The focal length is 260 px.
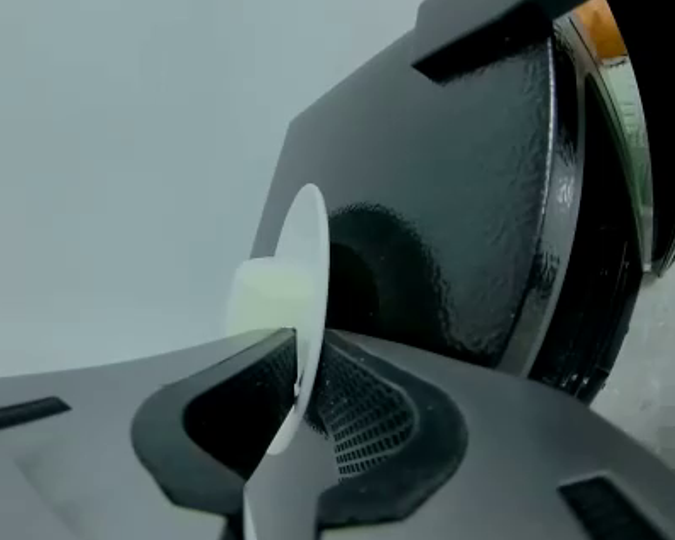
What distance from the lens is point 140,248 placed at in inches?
16.19

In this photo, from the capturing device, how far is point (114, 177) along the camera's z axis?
0.349 metres

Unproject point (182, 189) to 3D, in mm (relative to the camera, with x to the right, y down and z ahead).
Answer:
(-293, -144, 413)

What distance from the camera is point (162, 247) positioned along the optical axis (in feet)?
1.407

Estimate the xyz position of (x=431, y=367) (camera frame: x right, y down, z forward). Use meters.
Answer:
(0.030, 0.032, 0.082)

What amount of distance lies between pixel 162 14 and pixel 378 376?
0.659 meters

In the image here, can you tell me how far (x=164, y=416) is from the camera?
0.169 feet

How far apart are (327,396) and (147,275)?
0.488 metres

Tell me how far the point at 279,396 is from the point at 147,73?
0.565 m

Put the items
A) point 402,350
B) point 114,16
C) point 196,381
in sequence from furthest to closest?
point 114,16 → point 402,350 → point 196,381

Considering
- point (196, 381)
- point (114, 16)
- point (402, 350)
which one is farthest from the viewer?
point (114, 16)

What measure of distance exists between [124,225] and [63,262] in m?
0.163

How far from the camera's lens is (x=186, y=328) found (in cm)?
49.6

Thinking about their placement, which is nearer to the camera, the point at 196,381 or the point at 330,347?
the point at 196,381

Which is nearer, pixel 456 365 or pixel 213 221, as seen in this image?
pixel 456 365

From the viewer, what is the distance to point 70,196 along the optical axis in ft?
1.048

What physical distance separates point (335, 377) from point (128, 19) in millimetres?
670

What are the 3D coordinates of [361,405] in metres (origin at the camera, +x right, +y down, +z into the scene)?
(0.009, 0.049, 0.093)

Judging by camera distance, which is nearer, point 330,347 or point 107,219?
point 330,347

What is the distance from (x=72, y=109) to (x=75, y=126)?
0.121 ft

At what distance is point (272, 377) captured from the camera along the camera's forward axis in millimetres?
102

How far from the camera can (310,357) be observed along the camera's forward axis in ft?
0.369

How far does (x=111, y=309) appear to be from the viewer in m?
0.418
